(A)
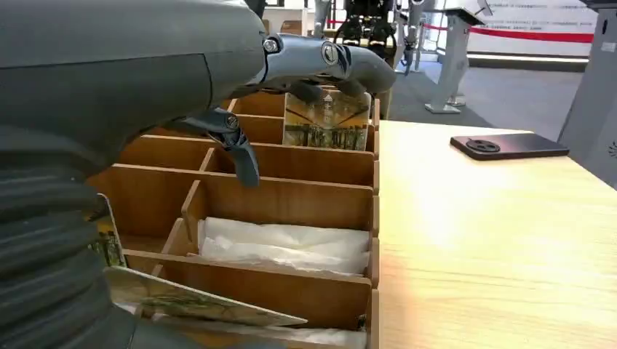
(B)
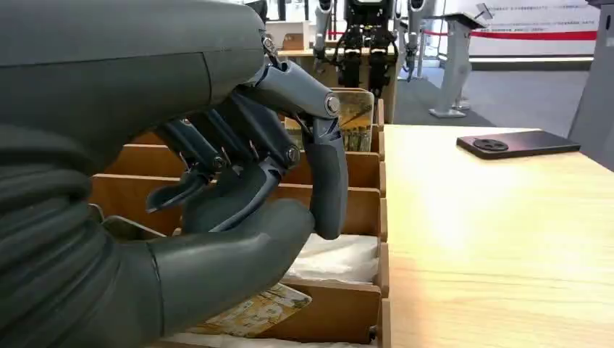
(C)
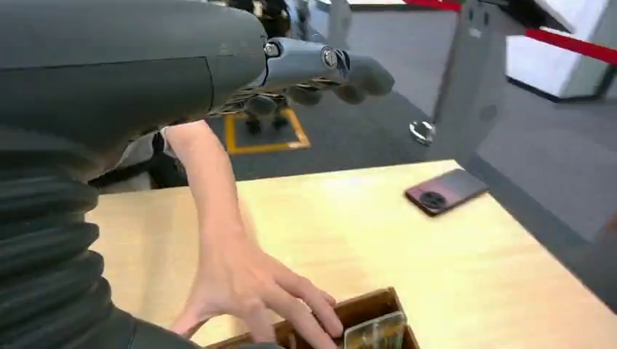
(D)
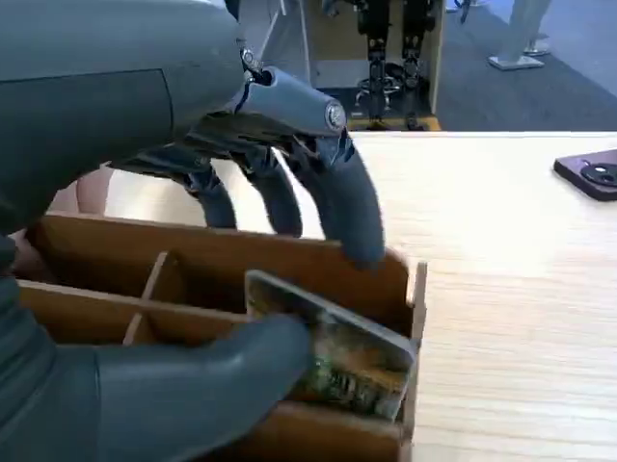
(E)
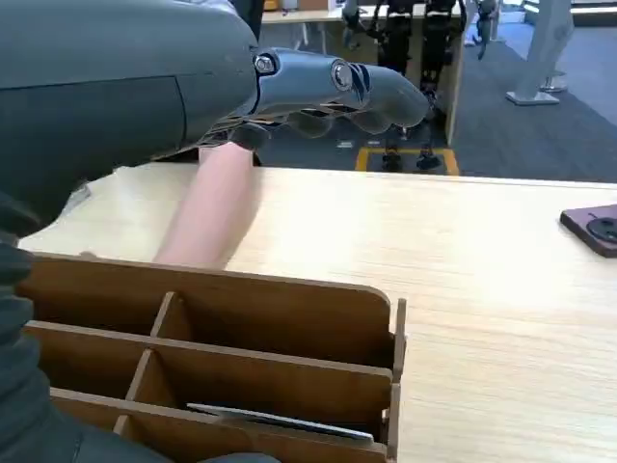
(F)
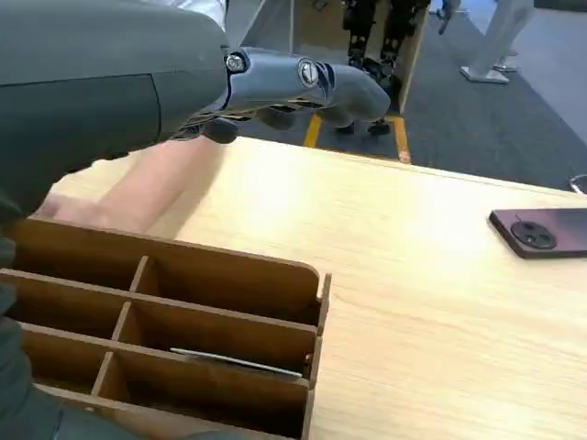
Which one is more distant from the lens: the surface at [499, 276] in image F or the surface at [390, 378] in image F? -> the surface at [499, 276] in image F
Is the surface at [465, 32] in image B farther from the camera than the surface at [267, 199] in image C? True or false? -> true
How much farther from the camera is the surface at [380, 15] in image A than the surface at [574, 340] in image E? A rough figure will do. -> 1.6 metres
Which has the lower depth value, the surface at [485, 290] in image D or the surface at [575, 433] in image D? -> the surface at [575, 433] in image D
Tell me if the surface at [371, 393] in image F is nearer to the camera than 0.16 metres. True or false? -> false
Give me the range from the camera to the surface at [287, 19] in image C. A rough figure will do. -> 1.9 metres
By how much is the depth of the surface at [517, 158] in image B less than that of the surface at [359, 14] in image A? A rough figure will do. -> 1.5 metres
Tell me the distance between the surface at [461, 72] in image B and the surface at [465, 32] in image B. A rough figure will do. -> 0.4 metres
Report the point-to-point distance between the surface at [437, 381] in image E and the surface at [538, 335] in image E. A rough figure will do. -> 0.1 metres
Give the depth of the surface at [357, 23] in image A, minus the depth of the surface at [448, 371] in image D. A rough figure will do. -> 1.6 metres
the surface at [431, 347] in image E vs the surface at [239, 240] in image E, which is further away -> the surface at [239, 240] in image E
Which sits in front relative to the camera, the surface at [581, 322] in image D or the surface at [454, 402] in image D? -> the surface at [454, 402] in image D
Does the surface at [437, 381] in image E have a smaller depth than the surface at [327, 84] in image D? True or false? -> true
